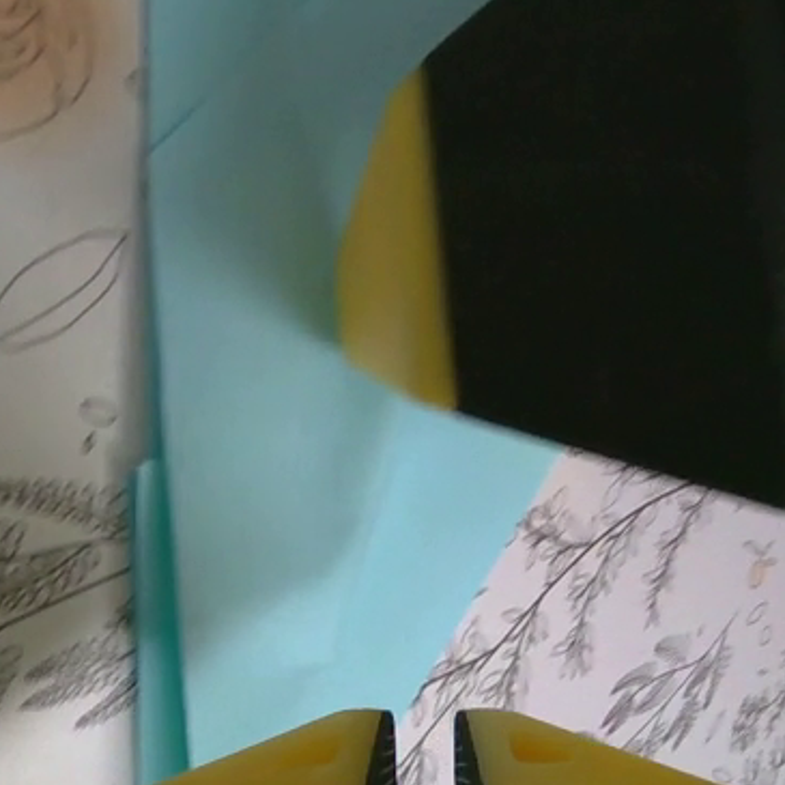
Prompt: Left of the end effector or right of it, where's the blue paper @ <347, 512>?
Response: Hmm, left.

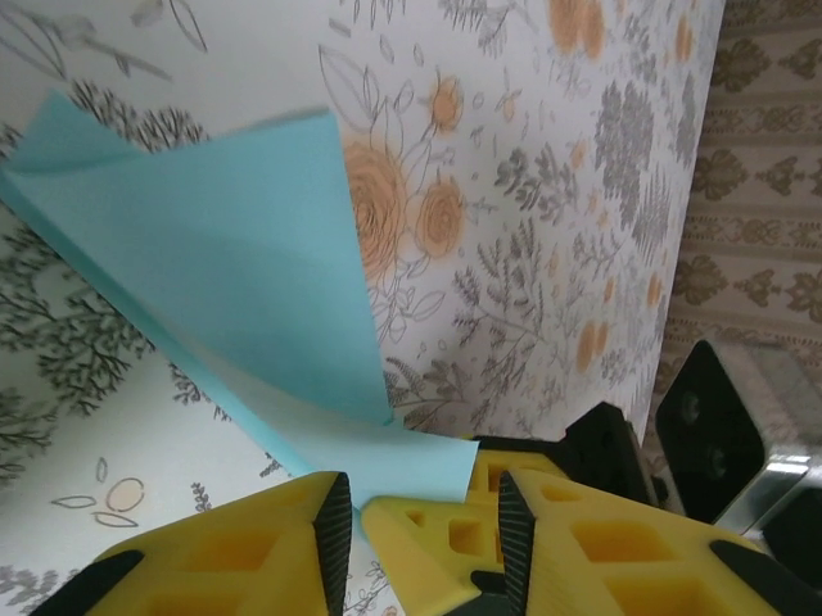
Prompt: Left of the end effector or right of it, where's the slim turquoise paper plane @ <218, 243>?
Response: Hmm, left.

